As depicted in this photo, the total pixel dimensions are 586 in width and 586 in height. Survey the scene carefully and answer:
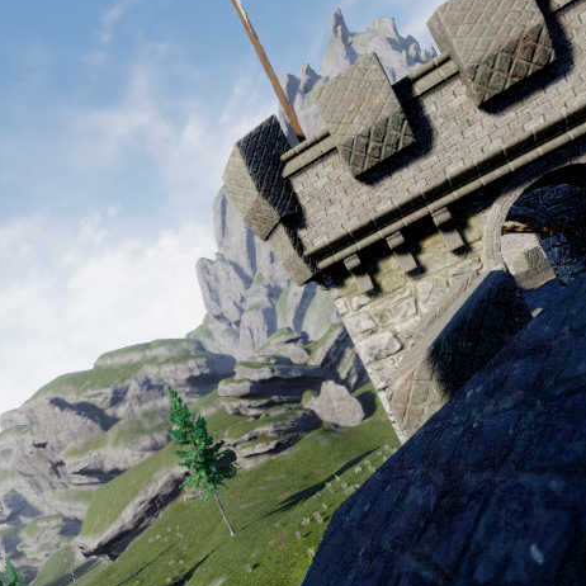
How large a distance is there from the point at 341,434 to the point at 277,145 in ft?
202

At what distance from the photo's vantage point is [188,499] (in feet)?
202

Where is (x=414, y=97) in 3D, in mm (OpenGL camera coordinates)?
(2335, 3736, -7746)

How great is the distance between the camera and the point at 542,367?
0.94m

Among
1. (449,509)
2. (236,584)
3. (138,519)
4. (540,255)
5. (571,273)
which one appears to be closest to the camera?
(449,509)

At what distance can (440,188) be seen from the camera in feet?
25.4

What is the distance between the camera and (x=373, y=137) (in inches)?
304

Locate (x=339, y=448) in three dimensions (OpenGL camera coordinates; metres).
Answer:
(6.94, -22.83, -58.46)

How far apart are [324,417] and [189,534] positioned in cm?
2949

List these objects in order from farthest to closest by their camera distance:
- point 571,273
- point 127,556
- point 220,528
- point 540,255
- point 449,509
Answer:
1. point 127,556
2. point 220,528
3. point 540,255
4. point 571,273
5. point 449,509

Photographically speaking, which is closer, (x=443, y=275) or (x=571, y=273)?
(x=443, y=275)

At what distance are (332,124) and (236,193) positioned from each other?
271 cm

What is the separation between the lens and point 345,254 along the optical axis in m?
8.55

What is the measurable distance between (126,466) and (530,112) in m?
87.8

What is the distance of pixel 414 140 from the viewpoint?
760cm

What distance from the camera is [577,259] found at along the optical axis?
13854mm

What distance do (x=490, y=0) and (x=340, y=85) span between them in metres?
2.80

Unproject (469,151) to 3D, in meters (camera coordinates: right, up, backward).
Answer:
(3.35, 2.66, -7.52)

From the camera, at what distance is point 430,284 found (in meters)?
8.36

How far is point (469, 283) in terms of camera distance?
5.65m

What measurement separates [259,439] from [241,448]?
300 cm

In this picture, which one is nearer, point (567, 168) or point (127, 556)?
point (567, 168)

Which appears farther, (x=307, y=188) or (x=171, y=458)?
(x=171, y=458)
